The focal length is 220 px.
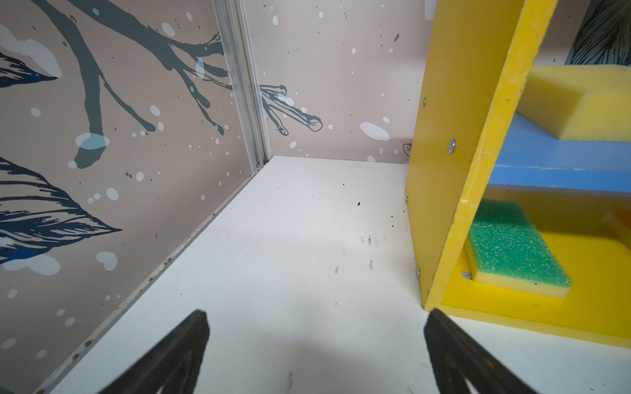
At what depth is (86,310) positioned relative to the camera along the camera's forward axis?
0.841 feet

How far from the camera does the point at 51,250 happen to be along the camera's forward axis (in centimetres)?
22.5

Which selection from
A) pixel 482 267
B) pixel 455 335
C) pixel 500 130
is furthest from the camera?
pixel 482 267

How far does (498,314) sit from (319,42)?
452mm

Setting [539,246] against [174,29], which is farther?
[174,29]

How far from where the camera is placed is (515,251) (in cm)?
21.5

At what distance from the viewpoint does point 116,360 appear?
0.637 feet

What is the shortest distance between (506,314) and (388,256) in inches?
4.27

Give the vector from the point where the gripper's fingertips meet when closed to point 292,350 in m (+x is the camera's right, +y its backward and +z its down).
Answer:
(-0.017, -0.096, 0.076)

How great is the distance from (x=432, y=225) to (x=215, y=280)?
23.6 cm

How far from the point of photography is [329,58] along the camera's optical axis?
1.400ft

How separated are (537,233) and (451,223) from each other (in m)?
0.159

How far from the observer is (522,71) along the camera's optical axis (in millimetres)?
102

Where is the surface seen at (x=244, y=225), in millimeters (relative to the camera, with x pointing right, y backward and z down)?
(-103, -329, 46)

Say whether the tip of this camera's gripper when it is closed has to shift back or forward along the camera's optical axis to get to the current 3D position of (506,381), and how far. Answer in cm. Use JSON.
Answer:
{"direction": "back", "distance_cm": 3.5}

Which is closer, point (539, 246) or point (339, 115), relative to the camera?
point (539, 246)

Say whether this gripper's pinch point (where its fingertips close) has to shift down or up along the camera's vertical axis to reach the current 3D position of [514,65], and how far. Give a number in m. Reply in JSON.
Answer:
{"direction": "up", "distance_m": 0.105}

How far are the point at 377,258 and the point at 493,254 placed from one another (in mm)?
110

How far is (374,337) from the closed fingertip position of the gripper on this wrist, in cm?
13.2

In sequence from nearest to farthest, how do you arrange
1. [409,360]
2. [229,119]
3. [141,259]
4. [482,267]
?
1. [409,360]
2. [482,267]
3. [141,259]
4. [229,119]

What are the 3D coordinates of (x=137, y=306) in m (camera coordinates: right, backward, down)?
(-0.187, -0.235, 0.114)

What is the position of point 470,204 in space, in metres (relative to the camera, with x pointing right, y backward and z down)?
(0.100, -0.142, 0.007)

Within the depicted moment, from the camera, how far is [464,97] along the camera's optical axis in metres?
0.145

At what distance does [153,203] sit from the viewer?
0.324 m

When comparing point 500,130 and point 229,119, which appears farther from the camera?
point 229,119

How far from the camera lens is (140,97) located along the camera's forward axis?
0.295 m

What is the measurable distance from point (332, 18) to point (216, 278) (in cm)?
43.1
